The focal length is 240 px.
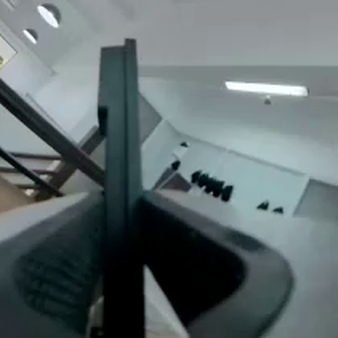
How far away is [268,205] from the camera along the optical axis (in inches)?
143.97

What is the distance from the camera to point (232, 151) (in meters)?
4.285

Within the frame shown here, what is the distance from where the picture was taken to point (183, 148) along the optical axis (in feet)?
15.948

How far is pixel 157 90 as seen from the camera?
14.938 feet

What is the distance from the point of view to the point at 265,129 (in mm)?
3831

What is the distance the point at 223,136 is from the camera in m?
4.352
